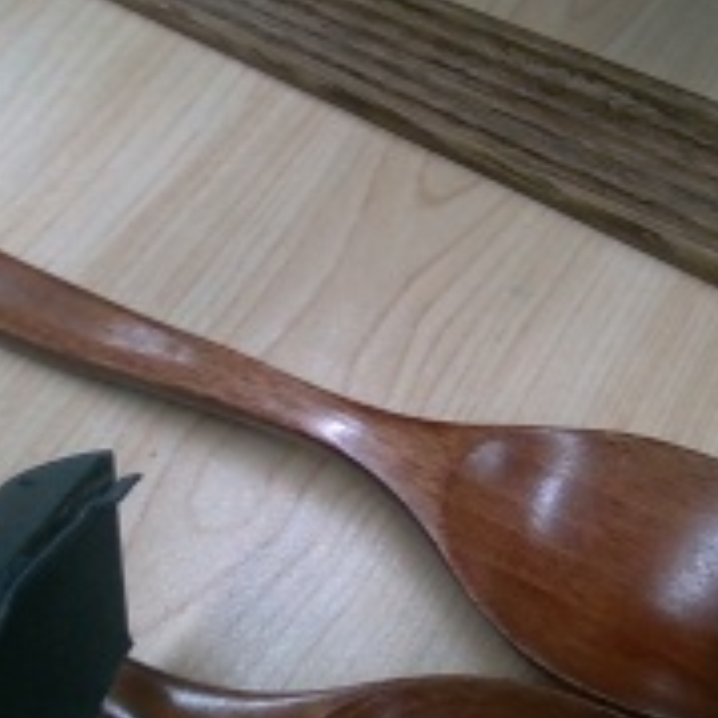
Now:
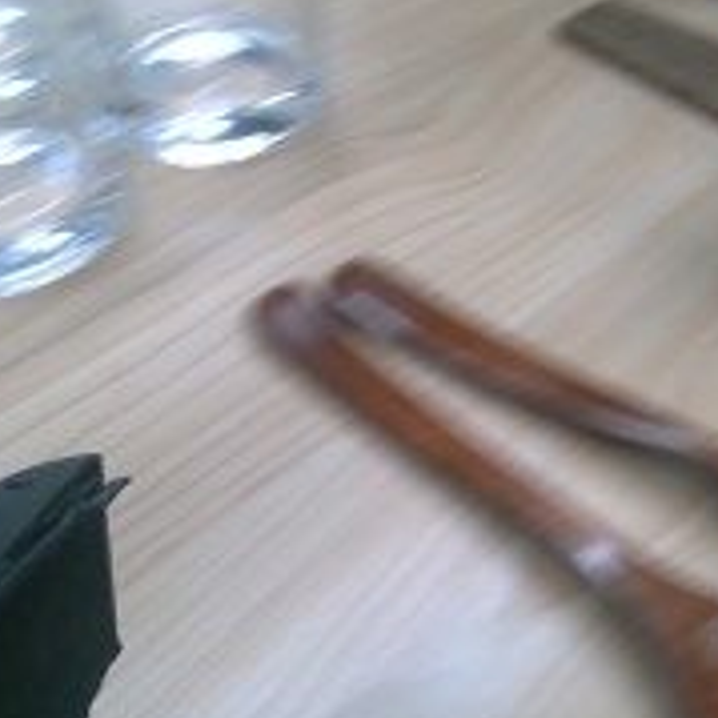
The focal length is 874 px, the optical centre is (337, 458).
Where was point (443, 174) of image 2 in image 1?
out of view
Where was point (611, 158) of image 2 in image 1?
[64, 138]
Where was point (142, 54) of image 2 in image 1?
out of view
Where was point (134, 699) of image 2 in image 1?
out of view
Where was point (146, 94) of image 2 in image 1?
out of view
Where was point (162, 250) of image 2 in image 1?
out of view
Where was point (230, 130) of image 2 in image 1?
out of view
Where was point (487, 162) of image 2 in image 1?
out of view
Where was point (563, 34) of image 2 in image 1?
out of view
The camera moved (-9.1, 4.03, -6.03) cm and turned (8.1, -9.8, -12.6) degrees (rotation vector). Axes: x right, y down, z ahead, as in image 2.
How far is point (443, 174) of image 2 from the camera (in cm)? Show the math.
Match in image 1: out of view, so can't triangulate
Depth by eye ≈ 24.7 cm
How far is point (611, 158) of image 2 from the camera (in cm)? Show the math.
Match in image 1: (64, 138)
Lens distortion: small
Corrected for the turn = (64, 138) rotated by (-8.1, 9.8, 12.6) degrees = (285, 247)
Parallax in x = 285 − 611 = -326 px
Pixels from centre = 285 − 337 = -52 px
Depth = (focal length × move right − pixels from centre × move ahead) ÷ parallax = (874 × (-9.1) − (-52) × (-6.03)) ÷ (-326) = (-7953.4 − 313.56) ÷ (-326) = -8266.96 ÷ (-326) = 25.4 cm
